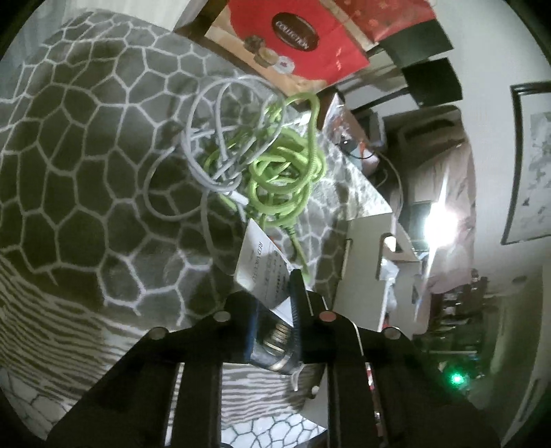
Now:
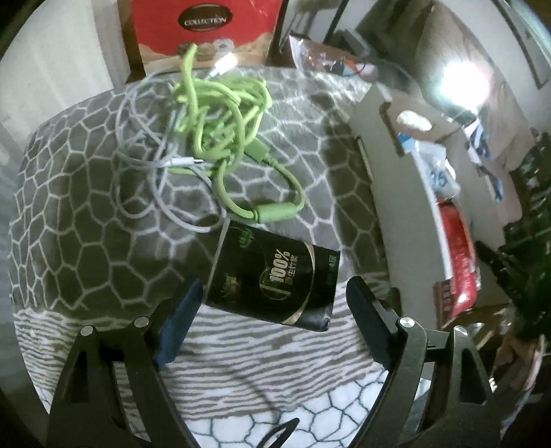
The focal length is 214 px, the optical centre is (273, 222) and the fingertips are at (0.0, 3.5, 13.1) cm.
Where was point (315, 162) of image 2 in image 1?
[316, 246]
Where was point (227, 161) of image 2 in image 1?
[268, 217]
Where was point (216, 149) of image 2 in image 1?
[270, 206]
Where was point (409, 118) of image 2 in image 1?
[389, 240]
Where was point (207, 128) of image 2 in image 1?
[264, 173]
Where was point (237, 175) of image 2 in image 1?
[264, 230]
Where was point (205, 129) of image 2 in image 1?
[263, 174]
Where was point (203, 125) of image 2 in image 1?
[263, 169]
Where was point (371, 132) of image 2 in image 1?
[364, 247]
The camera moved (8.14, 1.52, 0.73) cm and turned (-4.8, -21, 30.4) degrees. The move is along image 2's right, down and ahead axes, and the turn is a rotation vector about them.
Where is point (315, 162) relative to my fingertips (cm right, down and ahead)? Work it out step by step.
Same point in image 1: (316, 246)
Lens distortion: small
With the camera's turn undone = (316, 246) rotated by (4.8, 21, -30.4) degrees = (407, 179)
Disparity in x = 407 - 315 = 92 px
Pixels from centre = 407 - 273 = 134 px
Depth = (focal length * move right - pixels from centre * move ahead) / disparity = (214 * 8.14 - 134 * 0.73) / 92 = (1741.96 - 97.82) / 92 = 1644.14 / 92 = 17.9 cm
Right of the camera: about 3.7 cm
Down from the camera: about -5.2 cm
Offset = (right, down, depth) - fingertips = (3.7, -5.2, 17.9) - (0.0, 3.5, 13.1) = (3.7, -8.7, 4.8) cm
Between the fingers? no
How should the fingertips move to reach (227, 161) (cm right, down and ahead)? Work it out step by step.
Same point in image 1: (268, 217)
Lens distortion: small
With the camera's turn undone = (268, 217) rotated by (4.8, 21, -30.4) degrees = (339, 181)
Disparity in x = 339 - 227 = 112 px
Pixels from centre = 339 - 273 = 66 px
Depth = (focal length * move right - pixels from centre * move ahead) / disparity = (214 * 8.14 - 66 * 0.73) / 112 = (1741.96 - 48.18) / 112 = 1693.78 / 112 = 15.1 cm
Right of the camera: about -3.4 cm
Down from the camera: about -4.6 cm
Offset = (right, down, depth) - fingertips = (-3.4, -4.6, 15.1) - (0.0, 3.5, 13.1) = (-3.4, -8.1, 2.0) cm
Between the fingers? no
